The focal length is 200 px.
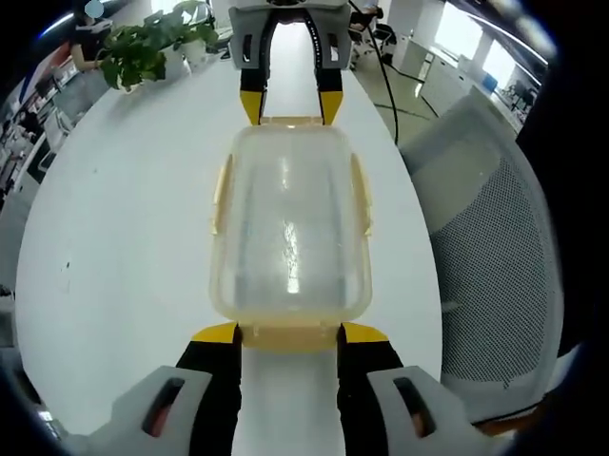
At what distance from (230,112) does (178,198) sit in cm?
19.6

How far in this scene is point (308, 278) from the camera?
18.6 cm

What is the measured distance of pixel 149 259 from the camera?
7.86 inches

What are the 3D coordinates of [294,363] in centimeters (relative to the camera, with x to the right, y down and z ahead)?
(-0.4, 13.0, 16.6)

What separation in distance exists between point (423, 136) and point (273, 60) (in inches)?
19.49

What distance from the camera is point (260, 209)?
0.203m

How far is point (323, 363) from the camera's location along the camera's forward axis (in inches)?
6.55

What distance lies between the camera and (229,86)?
0.363 meters

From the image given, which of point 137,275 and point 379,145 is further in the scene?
point 379,145

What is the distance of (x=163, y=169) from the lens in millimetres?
257

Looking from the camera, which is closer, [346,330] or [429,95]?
[346,330]

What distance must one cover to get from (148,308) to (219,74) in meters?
0.572

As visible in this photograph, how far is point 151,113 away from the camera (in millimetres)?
333

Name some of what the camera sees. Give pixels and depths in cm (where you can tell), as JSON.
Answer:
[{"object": "potted plant", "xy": [143, 47]}, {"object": "clear plastic container", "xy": [291, 228]}, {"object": "white table", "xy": [113, 246]}, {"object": "grey mesh chair", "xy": [486, 237]}, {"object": "yellow end latch", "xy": [291, 337], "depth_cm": 11.3}]

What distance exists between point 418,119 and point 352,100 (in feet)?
6.802

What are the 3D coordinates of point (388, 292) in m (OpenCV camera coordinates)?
(0.099, 0.068, 0.199)

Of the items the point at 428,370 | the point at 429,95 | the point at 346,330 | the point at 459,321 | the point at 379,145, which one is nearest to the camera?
the point at 346,330

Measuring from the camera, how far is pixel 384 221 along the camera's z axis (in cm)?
23.4
